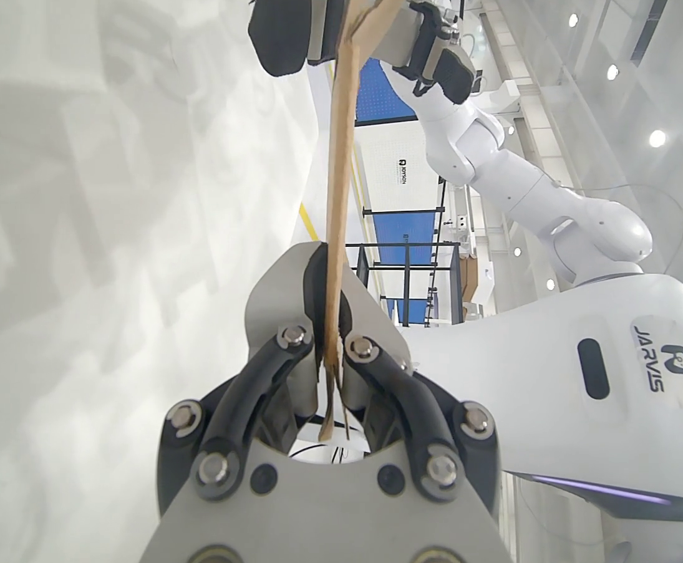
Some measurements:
Between the surface at (516, 11) and the surface at (596, 21), the one closer to the camera is the surface at (596, 21).
Of the surface at (398, 383) and the surface at (222, 312), the more distant from the viewpoint is the surface at (222, 312).
The depth at the surface at (570, 519) is 3.82 meters.
Behind the surface at (576, 275), at a greater camera distance, sits the surface at (522, 98), by 4.26 meters.
